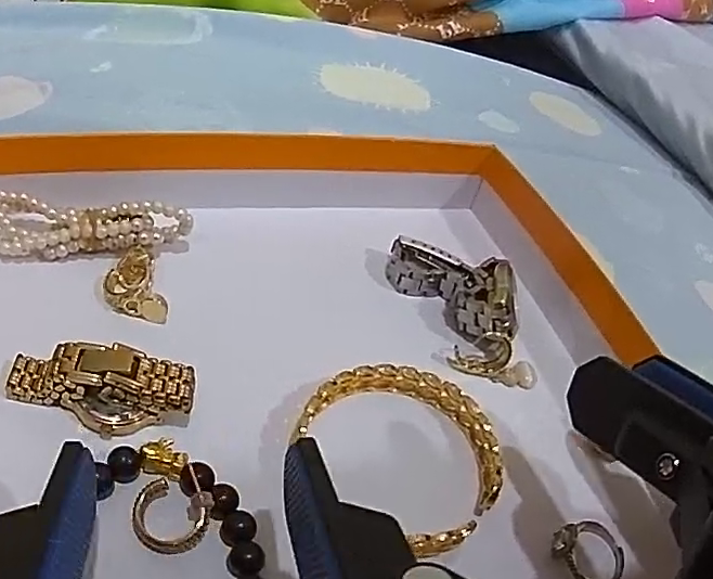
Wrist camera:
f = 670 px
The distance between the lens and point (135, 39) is 31.6 centimeters.
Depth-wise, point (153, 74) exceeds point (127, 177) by 8.7 centimeters.
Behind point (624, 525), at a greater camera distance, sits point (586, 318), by 4.0 centimeters.
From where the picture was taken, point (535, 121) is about 37.8 centimeters away.
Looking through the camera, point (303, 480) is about 10.8 centimeters away.
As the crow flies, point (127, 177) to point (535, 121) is 25.7 centimeters.
